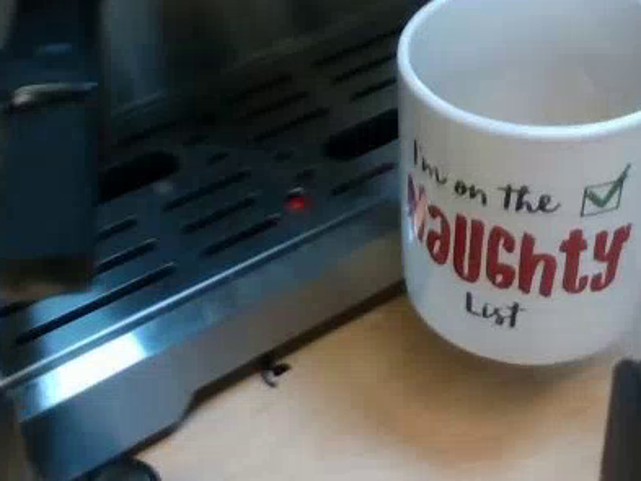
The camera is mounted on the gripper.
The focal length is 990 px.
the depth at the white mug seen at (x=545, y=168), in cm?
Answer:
25.8 cm
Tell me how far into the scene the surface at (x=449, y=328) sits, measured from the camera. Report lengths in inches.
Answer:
12.9 in
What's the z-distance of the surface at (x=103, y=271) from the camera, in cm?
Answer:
37.3 cm
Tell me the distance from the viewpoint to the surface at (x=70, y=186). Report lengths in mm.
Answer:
206 mm
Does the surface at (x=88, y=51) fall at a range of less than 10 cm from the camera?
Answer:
no
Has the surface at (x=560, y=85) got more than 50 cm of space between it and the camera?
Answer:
no
